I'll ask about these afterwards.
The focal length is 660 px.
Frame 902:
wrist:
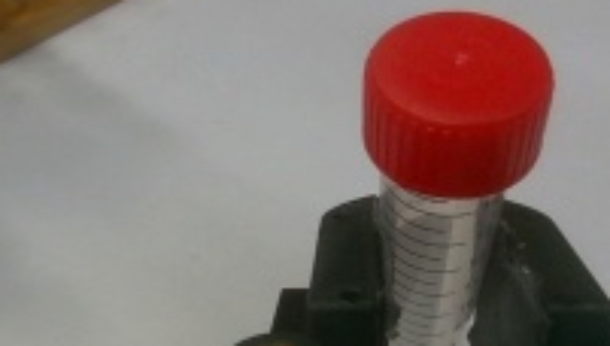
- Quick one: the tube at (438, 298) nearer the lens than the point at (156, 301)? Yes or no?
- yes
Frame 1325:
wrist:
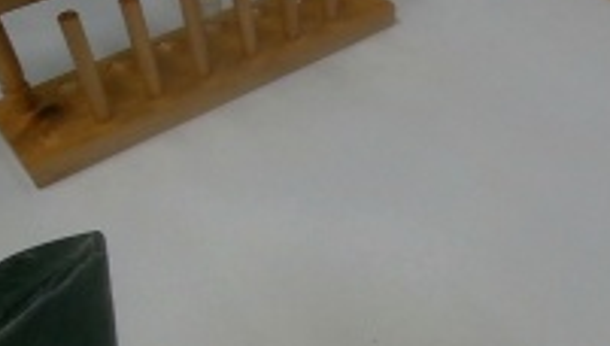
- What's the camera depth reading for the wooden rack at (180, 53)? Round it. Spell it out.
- forty centimetres
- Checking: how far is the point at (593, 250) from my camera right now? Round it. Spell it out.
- twenty-eight centimetres
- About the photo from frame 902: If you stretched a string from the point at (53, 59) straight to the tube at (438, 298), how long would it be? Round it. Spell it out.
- thirty-two centimetres
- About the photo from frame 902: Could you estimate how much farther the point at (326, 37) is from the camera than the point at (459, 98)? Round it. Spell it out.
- thirty centimetres
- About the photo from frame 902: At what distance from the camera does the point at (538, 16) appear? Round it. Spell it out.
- thirty-six centimetres
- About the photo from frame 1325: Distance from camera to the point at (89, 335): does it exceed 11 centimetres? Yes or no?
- no
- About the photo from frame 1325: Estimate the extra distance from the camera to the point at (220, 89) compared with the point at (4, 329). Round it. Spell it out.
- thirty-one centimetres
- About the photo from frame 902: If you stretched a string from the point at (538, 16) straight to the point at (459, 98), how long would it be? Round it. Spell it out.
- thirty-three centimetres
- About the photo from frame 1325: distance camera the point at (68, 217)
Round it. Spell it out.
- thirty-three centimetres
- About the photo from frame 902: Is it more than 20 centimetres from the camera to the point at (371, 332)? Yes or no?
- no
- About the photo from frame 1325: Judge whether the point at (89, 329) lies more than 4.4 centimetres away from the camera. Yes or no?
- yes
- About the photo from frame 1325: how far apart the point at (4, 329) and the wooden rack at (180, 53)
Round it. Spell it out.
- thirty-five centimetres
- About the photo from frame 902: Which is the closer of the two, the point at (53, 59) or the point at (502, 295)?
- the point at (502, 295)
